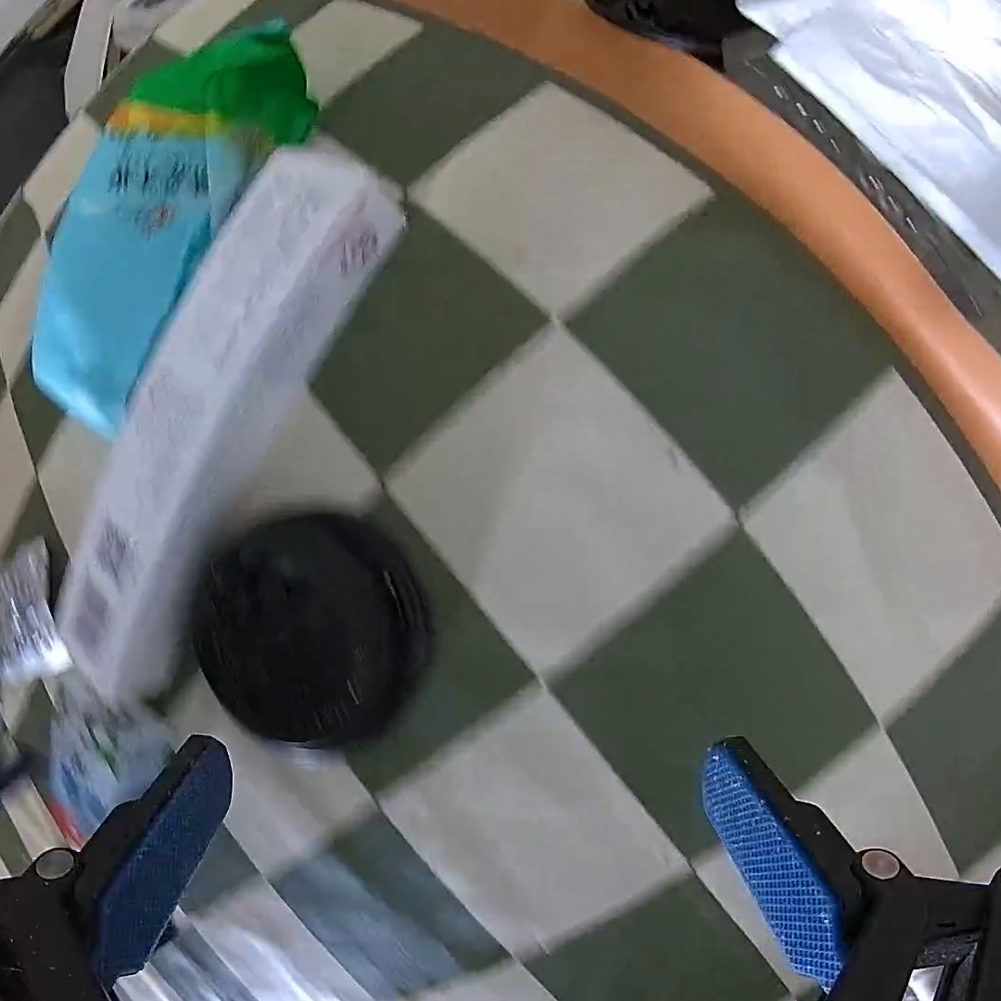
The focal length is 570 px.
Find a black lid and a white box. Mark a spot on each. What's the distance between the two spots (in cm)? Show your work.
Black lid: at (312, 615), depth ~ 19.8 cm
White box: at (312, 227), depth ~ 17.0 cm
Difference in the image plane ~ 13.8 cm
Depth difference = 19.8 - 17.0 = 2.8 cm
Distance = sqrt(difference in the image plane**2 + depth difference**2) = sqrt(13.8**2 + 2.8**2) = 14.1 cm
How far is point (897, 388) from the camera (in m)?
0.143
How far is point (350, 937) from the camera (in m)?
0.214
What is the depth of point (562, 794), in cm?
18.2
